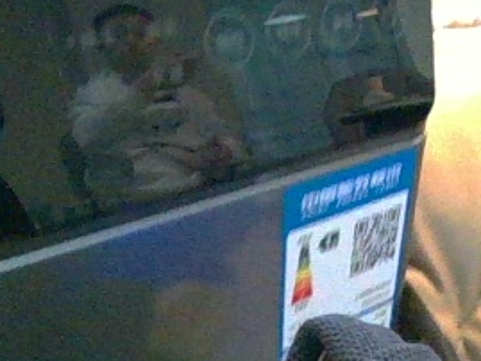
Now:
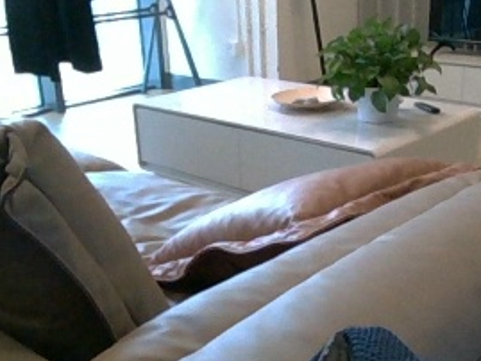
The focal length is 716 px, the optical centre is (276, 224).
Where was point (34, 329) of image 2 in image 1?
hidden
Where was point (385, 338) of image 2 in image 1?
on the gripper
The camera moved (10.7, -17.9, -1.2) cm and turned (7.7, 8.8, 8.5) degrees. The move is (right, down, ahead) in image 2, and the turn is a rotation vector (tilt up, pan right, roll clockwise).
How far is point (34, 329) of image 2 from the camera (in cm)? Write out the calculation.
Match in image 1: hidden, so can't triangulate
Depth by eye ~ 70.0 cm
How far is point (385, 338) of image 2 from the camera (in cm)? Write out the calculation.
Match in image 1: it moves with the camera, so can't triangulate
Depth by eye ~ 9.5 cm
